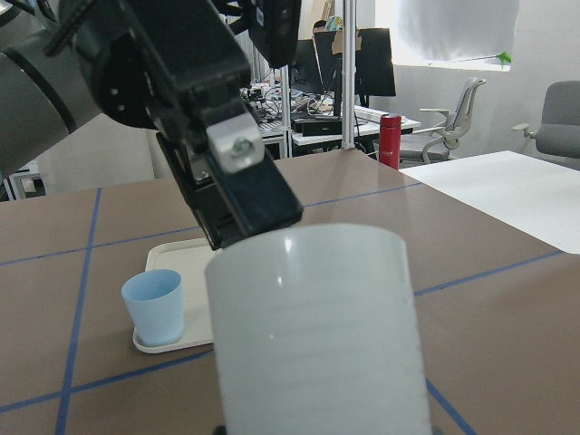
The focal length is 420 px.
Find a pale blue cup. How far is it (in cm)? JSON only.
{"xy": [161, 319], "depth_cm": 54.2}
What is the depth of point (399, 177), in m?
1.136
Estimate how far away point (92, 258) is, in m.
0.813
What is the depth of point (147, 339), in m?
0.557
